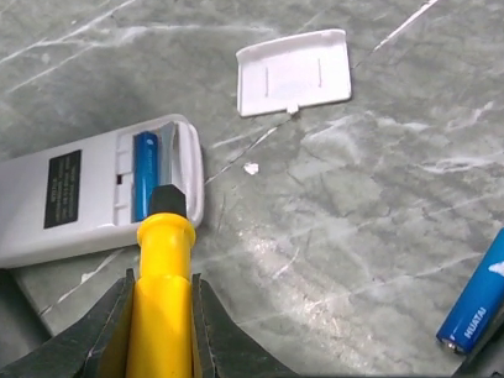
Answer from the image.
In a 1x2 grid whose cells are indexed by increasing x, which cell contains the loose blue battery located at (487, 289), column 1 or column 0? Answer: column 1
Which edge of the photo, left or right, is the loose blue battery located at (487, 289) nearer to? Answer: right
